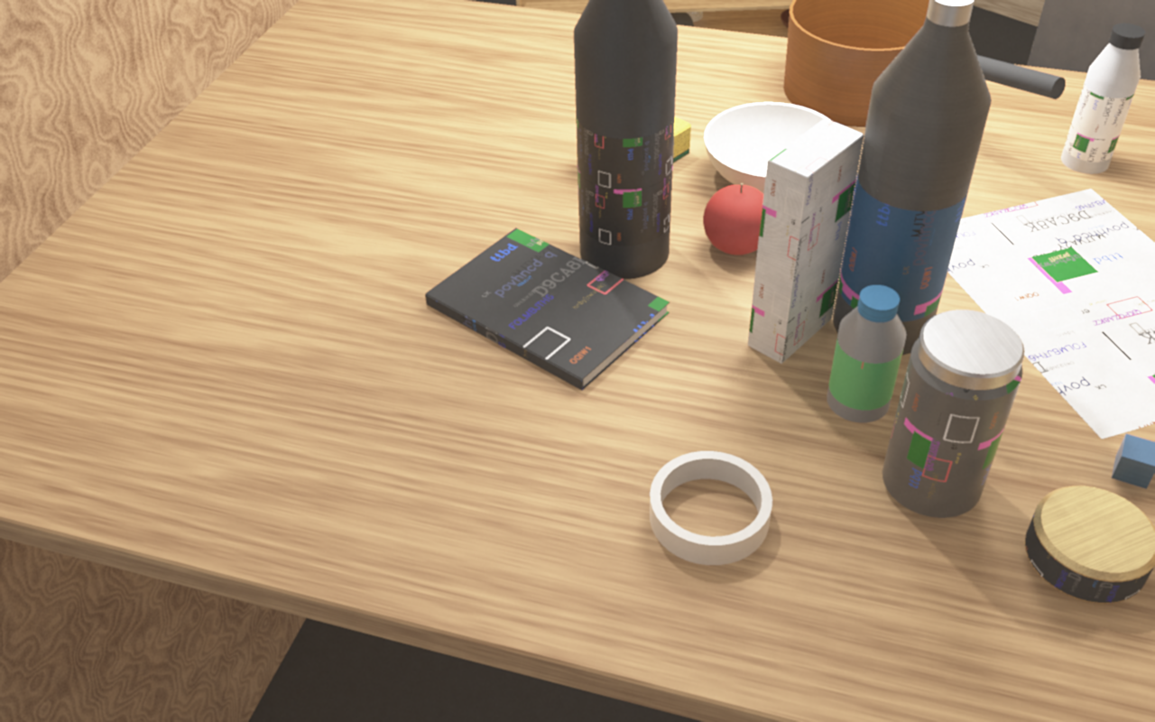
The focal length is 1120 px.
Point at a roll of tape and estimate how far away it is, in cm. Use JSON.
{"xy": [706, 544], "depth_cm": 80.5}
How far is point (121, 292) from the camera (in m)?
1.069
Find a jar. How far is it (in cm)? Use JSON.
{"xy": [952, 411], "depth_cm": 76.6}
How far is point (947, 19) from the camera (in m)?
0.794
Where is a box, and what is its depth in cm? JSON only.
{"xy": [802, 237], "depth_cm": 88.5}
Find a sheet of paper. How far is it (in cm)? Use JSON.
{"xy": [1071, 300], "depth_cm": 102.7}
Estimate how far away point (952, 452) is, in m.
0.791
